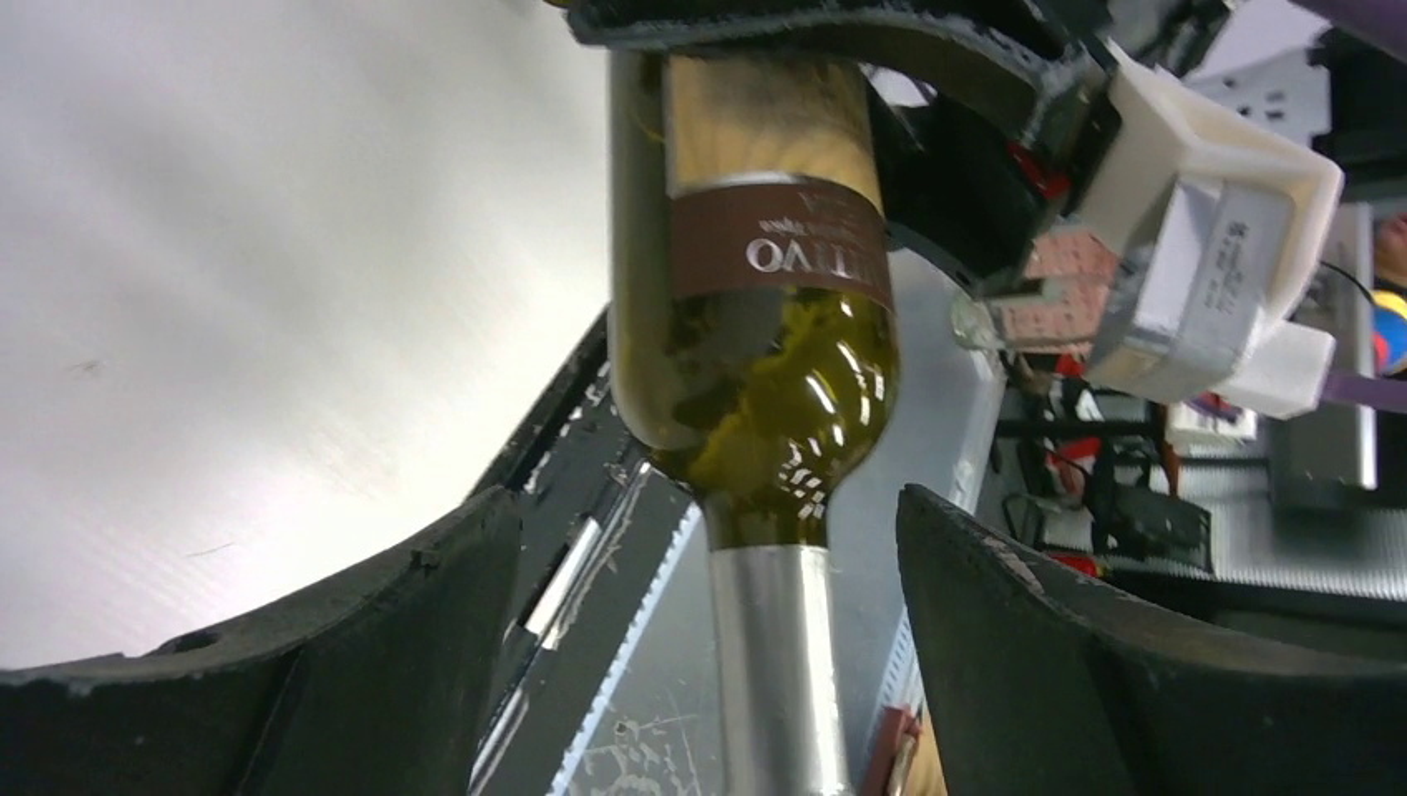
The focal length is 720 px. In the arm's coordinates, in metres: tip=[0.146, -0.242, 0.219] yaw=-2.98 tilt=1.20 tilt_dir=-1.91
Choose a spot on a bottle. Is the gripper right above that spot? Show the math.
Bottle: pixel (754, 347)
Going straight down, the gripper lands at: (295, 476)
Offset right in the image ≈ 0.009 m
Offset up in the image ≈ 0.031 m
Image right, in the arm's axes = (cos(yaw), sin(yaw)) = (cos(-2.98), sin(-2.98)) = (-0.987, -0.161)
Image up, in the arm's axes = (-sin(yaw), cos(yaw)) = (0.161, -0.987)
Move = offset right × image right + offset up × image up = 0.009 × (-0.987, -0.161) + 0.031 × (0.161, -0.987) = (-0.004, -0.032) m
Goal = tip + move = (0.146, -0.242) + (-0.004, -0.032) = (0.142, -0.274) m
Distance to move = √((-0.004)² + (-0.032)²) = 0.032 m
Lined up (within 0.02 m)? 0.032 ≥ 0.02, so no
